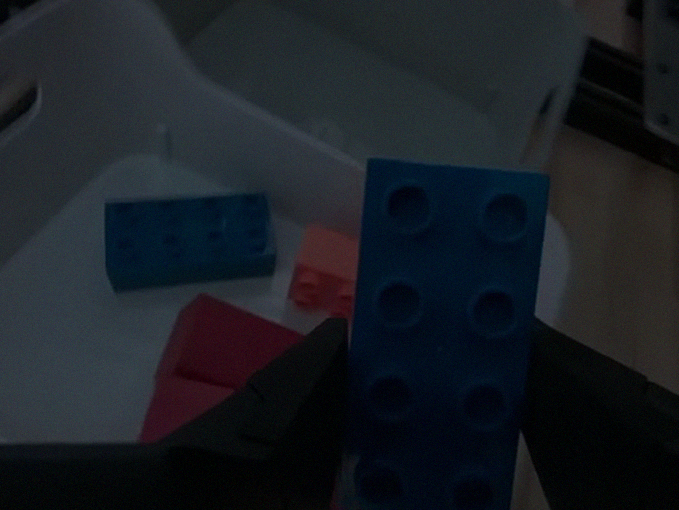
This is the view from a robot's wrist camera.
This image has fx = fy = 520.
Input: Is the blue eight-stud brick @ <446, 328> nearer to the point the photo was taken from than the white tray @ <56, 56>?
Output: Yes
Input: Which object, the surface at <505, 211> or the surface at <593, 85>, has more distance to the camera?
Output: The surface at <593, 85>
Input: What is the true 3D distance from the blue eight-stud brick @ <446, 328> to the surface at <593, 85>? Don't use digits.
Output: Twelve inches
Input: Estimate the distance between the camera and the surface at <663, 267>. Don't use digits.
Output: Eleven inches
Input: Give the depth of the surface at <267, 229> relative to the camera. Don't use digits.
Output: Nine inches
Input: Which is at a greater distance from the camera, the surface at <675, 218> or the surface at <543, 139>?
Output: The surface at <675, 218>
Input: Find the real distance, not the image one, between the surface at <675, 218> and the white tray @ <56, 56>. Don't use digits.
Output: Thirteen inches
